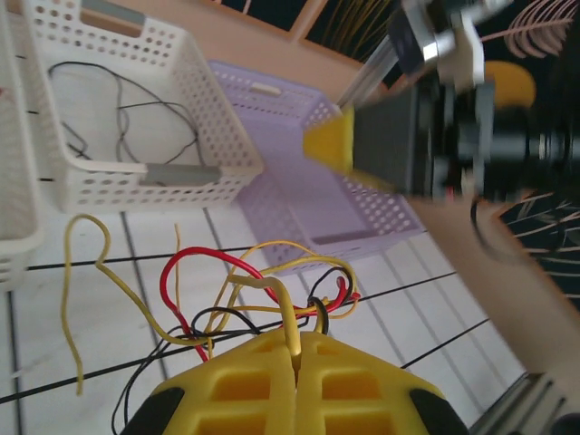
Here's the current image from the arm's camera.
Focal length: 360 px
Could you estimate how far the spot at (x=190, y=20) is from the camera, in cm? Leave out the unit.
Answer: 59.8
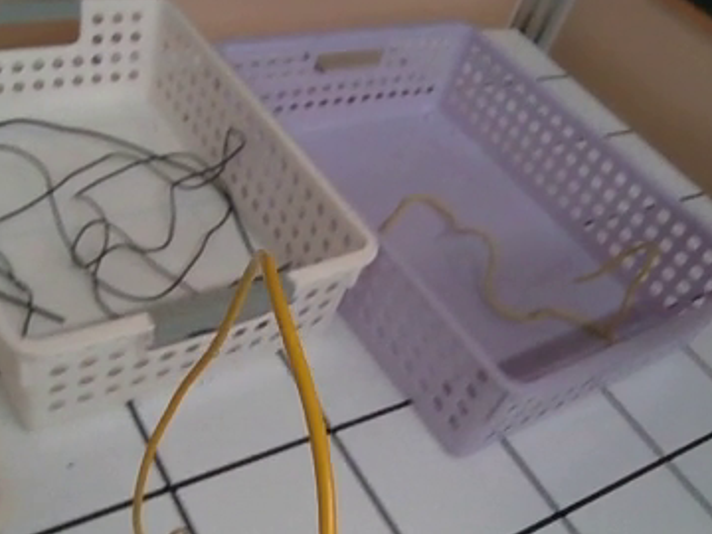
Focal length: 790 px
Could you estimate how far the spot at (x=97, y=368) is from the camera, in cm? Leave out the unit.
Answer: 37.4
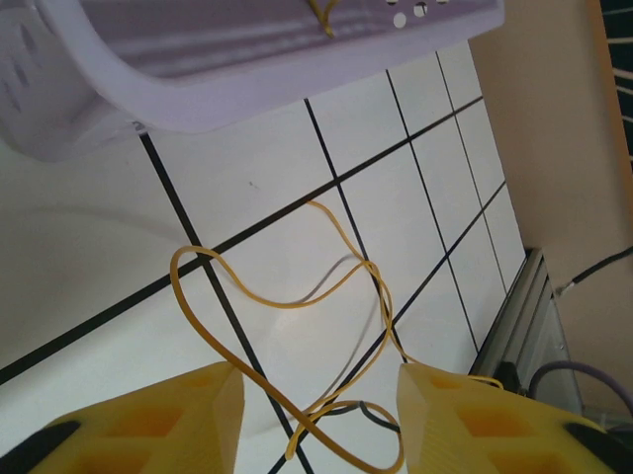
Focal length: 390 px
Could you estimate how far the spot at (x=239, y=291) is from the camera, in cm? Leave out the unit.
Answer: 17.4
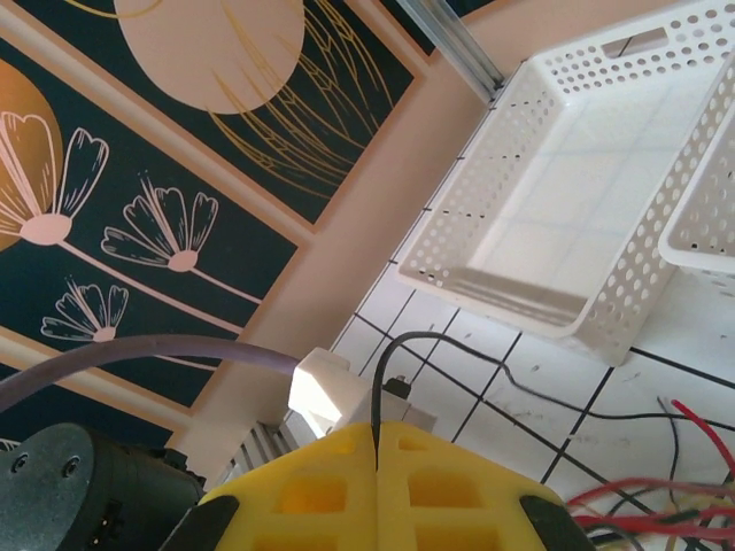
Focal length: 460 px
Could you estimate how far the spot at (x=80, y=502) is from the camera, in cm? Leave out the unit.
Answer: 13.7
